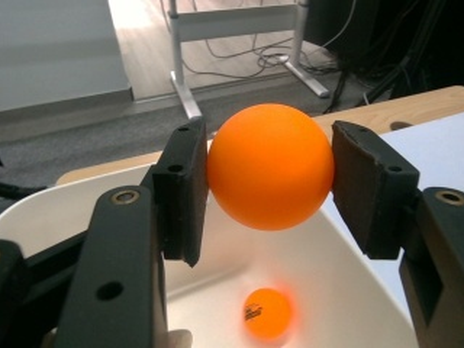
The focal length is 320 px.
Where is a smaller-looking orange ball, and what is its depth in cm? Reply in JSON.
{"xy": [267, 308], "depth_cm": 26.2}
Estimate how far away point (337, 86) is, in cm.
205.4
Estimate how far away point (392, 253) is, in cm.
8.9
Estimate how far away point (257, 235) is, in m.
0.288
